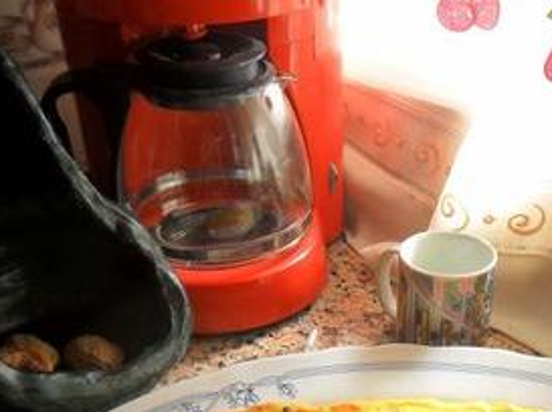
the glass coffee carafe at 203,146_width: 13.6 cm
